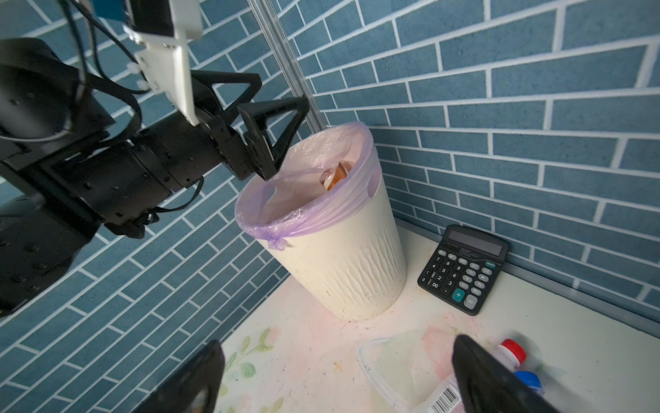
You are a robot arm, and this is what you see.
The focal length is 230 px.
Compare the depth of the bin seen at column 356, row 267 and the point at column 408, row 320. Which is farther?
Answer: Probably the point at column 408, row 320.
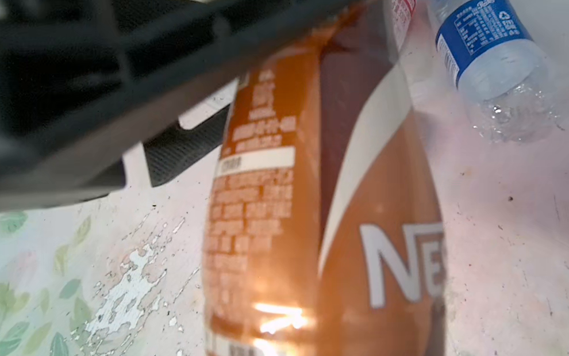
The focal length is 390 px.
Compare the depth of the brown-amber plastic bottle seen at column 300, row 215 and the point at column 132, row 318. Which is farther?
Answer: Probably the point at column 132, row 318.
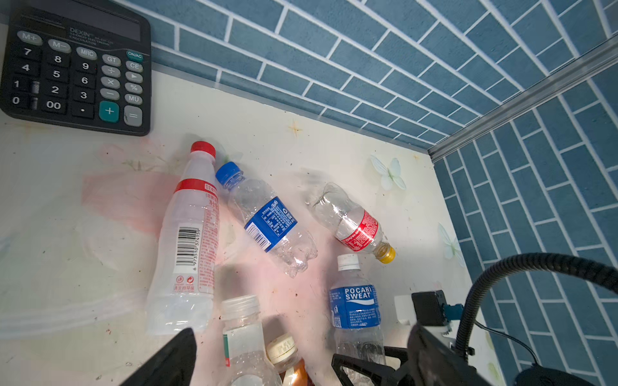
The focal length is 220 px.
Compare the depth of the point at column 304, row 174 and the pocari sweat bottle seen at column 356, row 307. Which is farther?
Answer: Probably the point at column 304, row 174.
